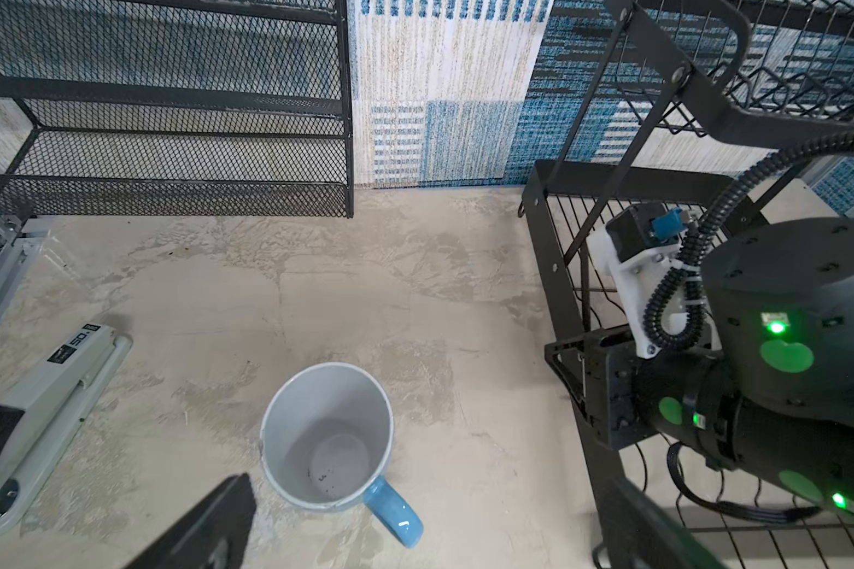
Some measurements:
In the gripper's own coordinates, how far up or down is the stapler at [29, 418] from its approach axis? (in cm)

It's 11.3 centimetres down.

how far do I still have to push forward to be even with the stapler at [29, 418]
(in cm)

13.7 centimetres or so.

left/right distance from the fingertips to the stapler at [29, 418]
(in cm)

It comes to 29.1 centimetres left.

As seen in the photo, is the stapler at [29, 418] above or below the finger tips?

In the photo, the stapler at [29, 418] is above the finger tips.

